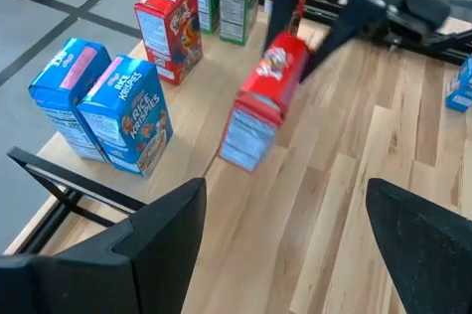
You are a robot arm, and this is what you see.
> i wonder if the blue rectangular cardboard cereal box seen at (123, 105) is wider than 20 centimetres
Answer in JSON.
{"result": false}
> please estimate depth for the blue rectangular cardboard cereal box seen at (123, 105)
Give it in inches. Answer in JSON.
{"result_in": 11.4}
